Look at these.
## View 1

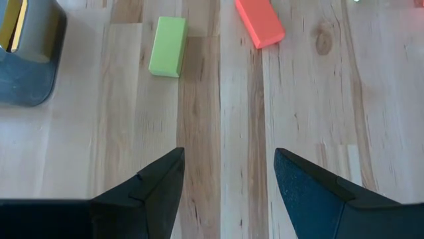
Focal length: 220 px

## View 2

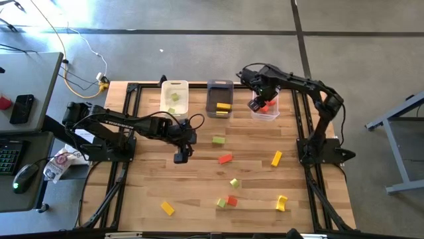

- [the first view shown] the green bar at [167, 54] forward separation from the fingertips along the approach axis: 12.9cm
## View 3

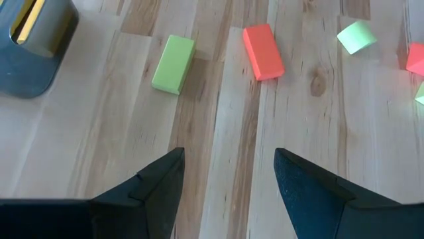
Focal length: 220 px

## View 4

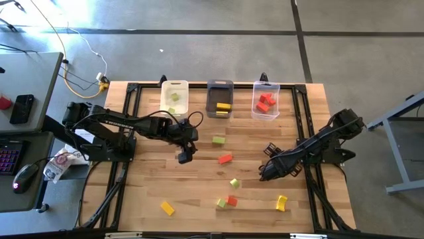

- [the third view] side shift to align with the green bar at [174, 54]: left by 5.3cm
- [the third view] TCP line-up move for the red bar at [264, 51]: right by 4.4cm; up by 4.7cm
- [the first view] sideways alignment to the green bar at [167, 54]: left by 5.6cm
